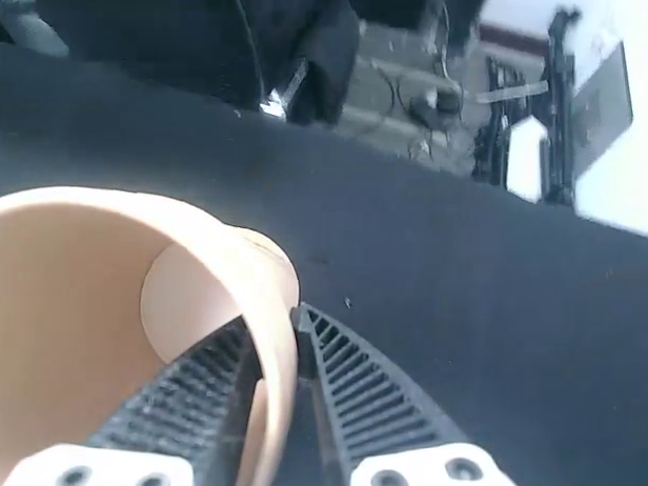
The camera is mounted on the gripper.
[request] Between the spot at pixel (525, 84) and the spot at pixel (479, 238), which is at greater depth?
[reply] the spot at pixel (525, 84)
[request] Between the spot at pixel (515, 57) and the spot at pixel (548, 471), which is at greater depth?
[reply] the spot at pixel (515, 57)
[request] Between the spot at pixel (96, 115) and the spot at pixel (389, 476), which is at greater depth?
[reply] the spot at pixel (96, 115)
[request] Let me know the depth of the spot at pixel (46, 183).
[reply] 16.4 inches
